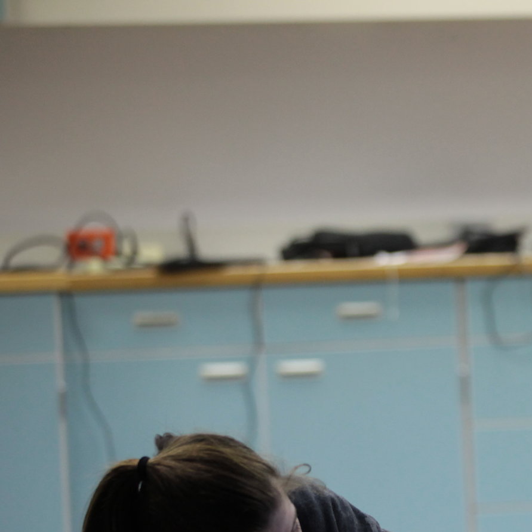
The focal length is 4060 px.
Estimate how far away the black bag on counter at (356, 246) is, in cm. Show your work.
Edges: (283, 247), (415, 242)
Actual size ≈ 32.3 cm
Size in pixels = √((415 − 283)² + (247 − 242)²) = 132 px
Depth = focal length × actual size / size in pixels = 4060 × 32.3 / 132 = 993.5 cm
